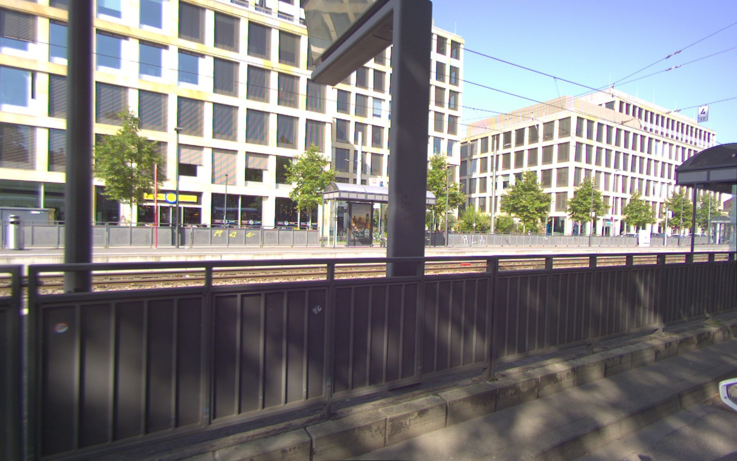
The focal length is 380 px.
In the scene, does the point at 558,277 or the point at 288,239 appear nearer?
the point at 558,277

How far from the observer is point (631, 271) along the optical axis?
33.3 feet

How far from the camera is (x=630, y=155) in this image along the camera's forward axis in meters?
68.0

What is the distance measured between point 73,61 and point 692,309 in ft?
22.2

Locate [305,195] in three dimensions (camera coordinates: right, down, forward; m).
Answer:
(-5.13, -2.82, 29.39)

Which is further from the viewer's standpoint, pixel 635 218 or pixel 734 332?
pixel 635 218

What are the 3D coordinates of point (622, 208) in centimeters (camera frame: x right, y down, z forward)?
(3747, -365, 5652)

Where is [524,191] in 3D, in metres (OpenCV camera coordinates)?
(17.22, -4.55, 42.57)

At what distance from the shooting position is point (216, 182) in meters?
32.5

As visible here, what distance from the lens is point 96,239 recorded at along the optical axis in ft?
45.8

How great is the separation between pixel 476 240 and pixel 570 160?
1712 inches

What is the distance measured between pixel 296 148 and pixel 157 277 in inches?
1119

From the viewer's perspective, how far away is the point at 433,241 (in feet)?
72.6

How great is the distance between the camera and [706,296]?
5133mm

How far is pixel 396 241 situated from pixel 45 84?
2.05m

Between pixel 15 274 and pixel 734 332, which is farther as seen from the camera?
pixel 15 274

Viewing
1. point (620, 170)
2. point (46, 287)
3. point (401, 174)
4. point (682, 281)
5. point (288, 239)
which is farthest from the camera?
point (620, 170)

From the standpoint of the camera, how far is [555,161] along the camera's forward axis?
197ft

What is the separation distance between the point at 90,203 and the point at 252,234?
19566mm

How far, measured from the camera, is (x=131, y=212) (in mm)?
29775

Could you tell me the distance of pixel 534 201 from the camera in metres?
41.6

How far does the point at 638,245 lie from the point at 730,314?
25.4 metres

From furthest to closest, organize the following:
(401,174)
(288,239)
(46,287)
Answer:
(288,239)
(46,287)
(401,174)
